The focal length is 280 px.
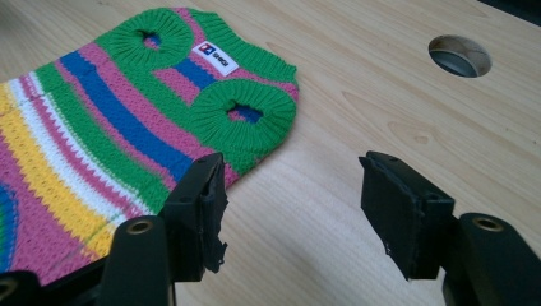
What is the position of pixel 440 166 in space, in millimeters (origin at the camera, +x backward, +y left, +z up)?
(-176, -109, -9)

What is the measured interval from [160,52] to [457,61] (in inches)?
9.80

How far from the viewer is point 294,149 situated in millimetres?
179

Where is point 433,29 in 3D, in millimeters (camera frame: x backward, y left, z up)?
(-242, -144, 108)

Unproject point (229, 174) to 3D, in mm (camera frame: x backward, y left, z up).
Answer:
(-164, 24, -13)

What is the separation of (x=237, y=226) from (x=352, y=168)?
7.9 cm

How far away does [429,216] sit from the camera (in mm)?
66

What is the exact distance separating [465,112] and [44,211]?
0.274 meters

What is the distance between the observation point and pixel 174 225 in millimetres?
69

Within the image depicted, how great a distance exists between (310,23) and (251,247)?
19.3 cm

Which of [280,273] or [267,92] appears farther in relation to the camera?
[267,92]

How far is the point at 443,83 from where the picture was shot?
0.212m

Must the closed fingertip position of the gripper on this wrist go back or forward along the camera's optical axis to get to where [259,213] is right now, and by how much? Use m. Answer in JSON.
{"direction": "forward", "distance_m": 0.046}

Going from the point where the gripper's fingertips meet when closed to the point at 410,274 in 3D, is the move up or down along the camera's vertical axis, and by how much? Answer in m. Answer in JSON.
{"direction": "down", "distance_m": 0.025}

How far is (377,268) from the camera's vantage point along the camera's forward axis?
0.478 ft

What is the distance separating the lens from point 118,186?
15.6 centimetres

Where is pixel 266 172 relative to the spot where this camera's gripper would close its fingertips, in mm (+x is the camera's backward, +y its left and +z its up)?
(-58, 11, -6)

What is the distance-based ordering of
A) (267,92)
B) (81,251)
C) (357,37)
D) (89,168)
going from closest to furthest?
(81,251)
(89,168)
(267,92)
(357,37)

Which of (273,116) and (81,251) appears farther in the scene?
(273,116)

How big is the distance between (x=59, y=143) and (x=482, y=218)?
0.209 m

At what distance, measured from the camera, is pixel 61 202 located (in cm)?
15.1

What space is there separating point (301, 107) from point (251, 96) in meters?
0.036

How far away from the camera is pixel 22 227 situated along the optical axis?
0.472ft

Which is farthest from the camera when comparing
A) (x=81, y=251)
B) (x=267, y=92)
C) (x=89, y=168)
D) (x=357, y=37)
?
(x=357, y=37)

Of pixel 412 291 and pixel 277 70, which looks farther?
pixel 277 70

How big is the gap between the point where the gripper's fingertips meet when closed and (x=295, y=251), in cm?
5.9

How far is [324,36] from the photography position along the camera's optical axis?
234 mm
